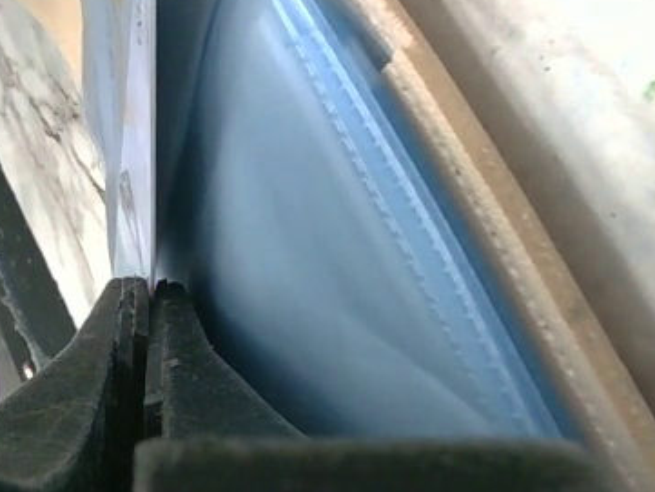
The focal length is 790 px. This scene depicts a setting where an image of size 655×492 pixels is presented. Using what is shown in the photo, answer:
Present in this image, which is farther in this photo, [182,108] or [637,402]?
[182,108]

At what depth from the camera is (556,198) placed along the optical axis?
0.245ft

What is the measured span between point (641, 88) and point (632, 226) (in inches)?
0.45

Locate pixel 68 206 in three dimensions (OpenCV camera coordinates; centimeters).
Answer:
(-7.6, -1.2, 22.3)

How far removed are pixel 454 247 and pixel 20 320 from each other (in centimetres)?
30.2

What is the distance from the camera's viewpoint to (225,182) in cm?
11.2

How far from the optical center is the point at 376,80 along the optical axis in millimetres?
81

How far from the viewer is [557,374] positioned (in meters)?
0.075

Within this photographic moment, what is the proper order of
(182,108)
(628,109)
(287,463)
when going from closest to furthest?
(287,463) → (628,109) → (182,108)

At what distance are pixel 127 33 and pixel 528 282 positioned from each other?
0.250ft

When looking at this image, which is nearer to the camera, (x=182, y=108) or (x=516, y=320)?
(x=516, y=320)

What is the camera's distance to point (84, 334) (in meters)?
0.108

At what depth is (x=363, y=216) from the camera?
8.6 cm

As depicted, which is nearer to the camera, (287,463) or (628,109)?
(287,463)

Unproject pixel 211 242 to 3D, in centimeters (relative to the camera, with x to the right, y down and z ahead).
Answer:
(-1.8, -0.1, 12.1)

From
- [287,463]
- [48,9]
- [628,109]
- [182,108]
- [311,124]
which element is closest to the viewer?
[287,463]

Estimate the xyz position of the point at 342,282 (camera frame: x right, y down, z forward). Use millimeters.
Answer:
(1, 4, 94)

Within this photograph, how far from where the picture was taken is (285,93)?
93 mm

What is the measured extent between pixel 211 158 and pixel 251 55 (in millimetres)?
22

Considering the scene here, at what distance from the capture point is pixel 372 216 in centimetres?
8.5

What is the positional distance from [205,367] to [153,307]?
0.029 metres

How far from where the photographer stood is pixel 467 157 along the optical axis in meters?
0.075
